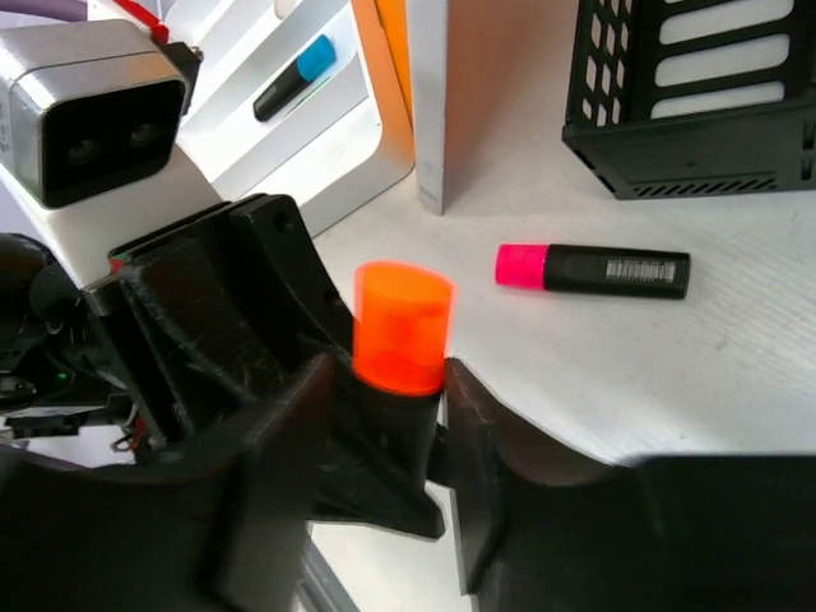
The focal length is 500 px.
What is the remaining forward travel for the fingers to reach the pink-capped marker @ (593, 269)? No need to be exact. 11 cm
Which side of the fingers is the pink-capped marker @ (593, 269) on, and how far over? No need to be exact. right: 11 cm
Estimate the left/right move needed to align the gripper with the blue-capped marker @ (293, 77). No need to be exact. left: 10 cm
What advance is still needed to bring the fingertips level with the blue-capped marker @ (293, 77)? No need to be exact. 36 cm
